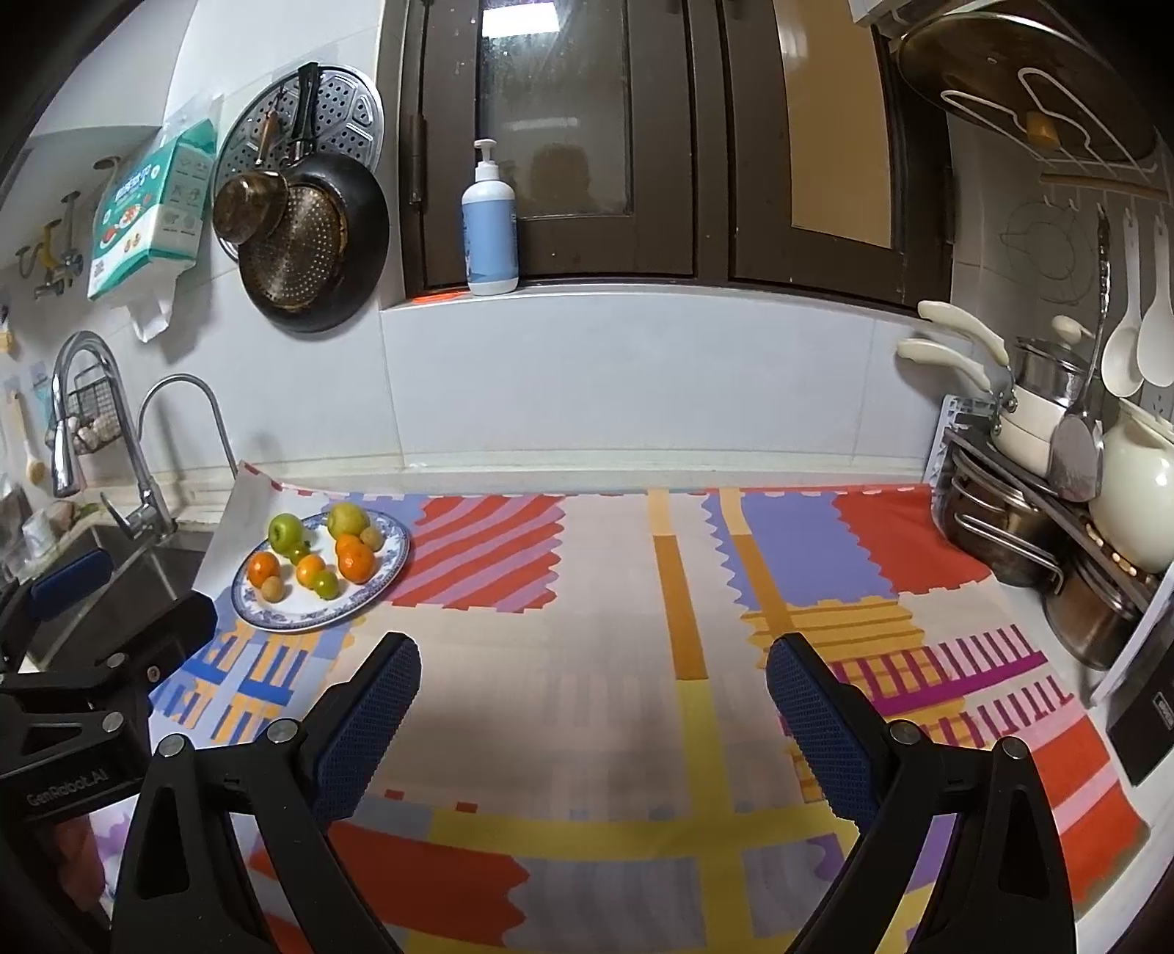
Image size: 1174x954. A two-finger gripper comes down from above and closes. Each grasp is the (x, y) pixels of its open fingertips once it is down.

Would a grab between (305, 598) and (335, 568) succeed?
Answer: Yes

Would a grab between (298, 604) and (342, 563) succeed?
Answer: No

